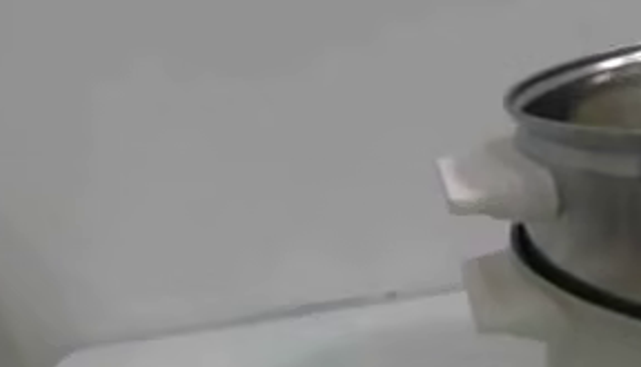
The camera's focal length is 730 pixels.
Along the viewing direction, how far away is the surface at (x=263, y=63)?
roughly 25.5in
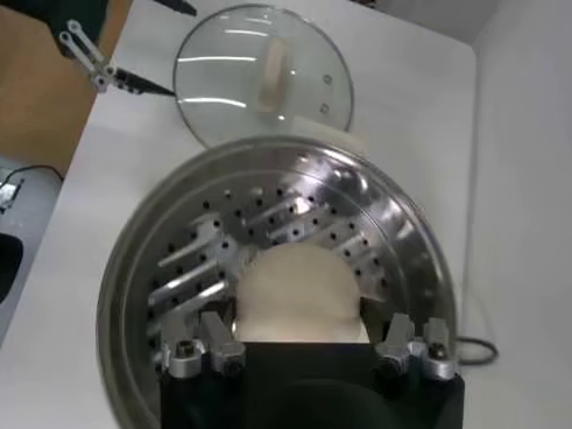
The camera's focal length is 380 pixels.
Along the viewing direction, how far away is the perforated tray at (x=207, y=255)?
roughly 14.6in
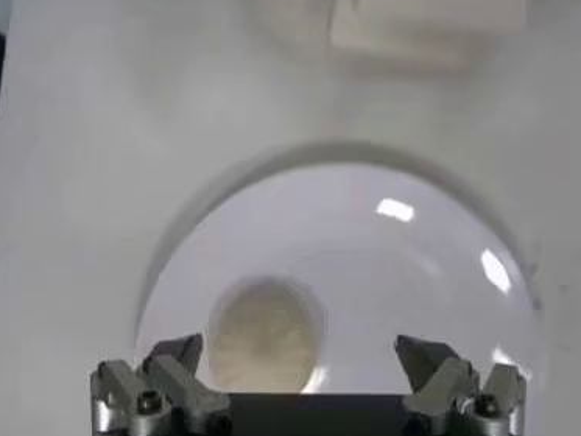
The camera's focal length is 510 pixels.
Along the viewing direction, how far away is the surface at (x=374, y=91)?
roughly 16.4in
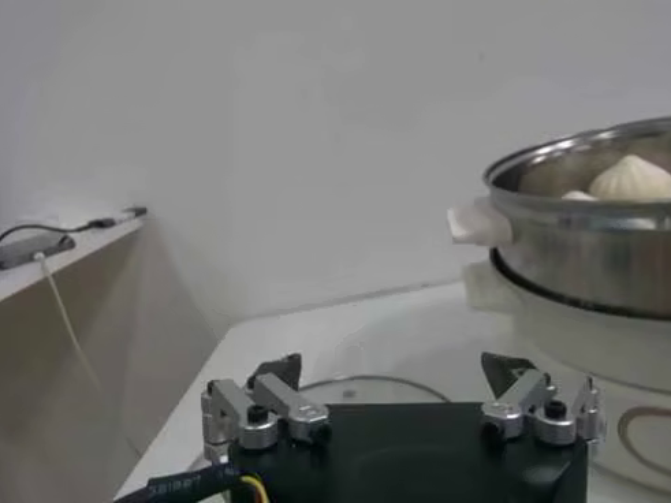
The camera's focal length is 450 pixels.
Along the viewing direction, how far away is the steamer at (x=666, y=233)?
roughly 9.0in
